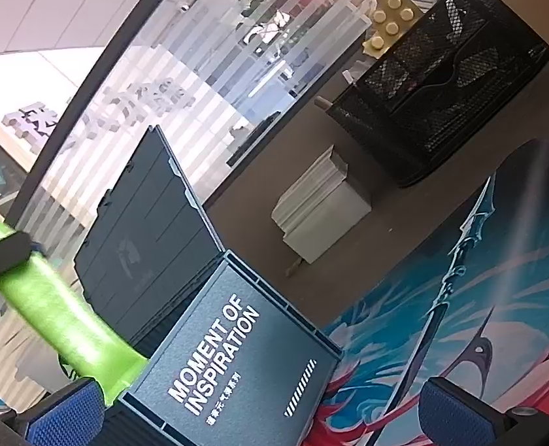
The z-distance from the camera to the spot at (192, 143) is 23.6 in.
The camera is separated from the spot at (500, 419) by 3.4 in.
The spot at (360, 169) has a depth from the camera of 20.9 in.
The spot at (216, 106) sits 22.7 in from the camera.
The camera depth at the spot at (16, 387) is 34.0 in.
From the spot at (192, 143) to the spot at (144, 416) it is 17.2 in.
